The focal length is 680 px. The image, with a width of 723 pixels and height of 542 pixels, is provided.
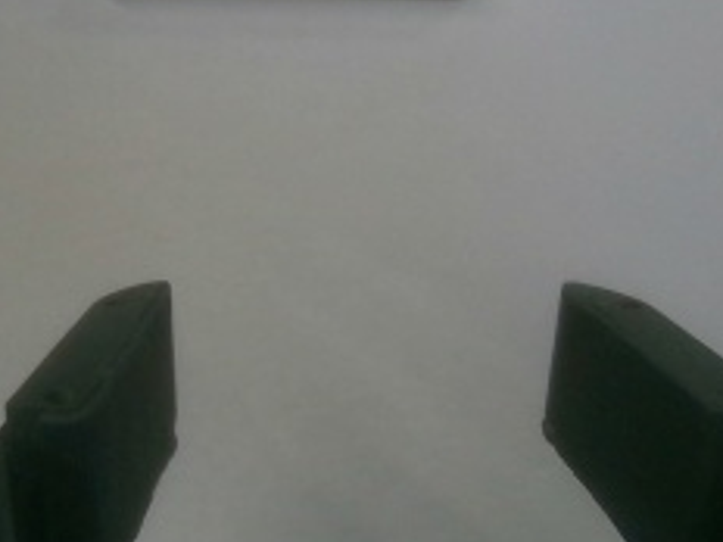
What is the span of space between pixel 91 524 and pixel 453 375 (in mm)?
132

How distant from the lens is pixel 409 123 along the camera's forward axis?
0.250 meters

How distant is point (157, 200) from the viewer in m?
0.225

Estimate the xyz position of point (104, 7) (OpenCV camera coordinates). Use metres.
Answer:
(-0.116, -0.119, 0.297)

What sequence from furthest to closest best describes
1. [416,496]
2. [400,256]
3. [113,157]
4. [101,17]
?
1. [101,17]
2. [113,157]
3. [400,256]
4. [416,496]

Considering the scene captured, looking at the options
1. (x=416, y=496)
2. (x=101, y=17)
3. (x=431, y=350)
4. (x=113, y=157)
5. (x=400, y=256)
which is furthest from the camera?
(x=101, y=17)

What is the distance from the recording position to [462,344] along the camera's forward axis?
7.61 inches

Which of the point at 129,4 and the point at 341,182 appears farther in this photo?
the point at 129,4

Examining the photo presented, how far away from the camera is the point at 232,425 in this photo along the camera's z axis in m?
0.176

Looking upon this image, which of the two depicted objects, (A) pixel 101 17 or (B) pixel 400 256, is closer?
(B) pixel 400 256

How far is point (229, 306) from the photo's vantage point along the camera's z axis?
19.9 centimetres

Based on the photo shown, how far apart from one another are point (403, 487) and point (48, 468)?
0.381 ft

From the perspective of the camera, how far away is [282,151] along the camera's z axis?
240 mm

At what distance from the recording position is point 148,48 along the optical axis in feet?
0.915

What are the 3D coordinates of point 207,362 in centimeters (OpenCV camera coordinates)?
(-4.3, 2.6, 18.7)

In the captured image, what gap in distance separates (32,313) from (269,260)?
0.073m

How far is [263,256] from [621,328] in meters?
0.141

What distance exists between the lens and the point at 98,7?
29.7 centimetres

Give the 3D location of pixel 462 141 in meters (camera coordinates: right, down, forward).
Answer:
(0.035, -0.046, 0.244)

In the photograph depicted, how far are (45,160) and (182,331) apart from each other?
95mm

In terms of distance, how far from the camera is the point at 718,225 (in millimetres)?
222

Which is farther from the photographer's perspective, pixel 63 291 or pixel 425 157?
pixel 425 157

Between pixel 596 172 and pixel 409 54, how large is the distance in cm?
9.0
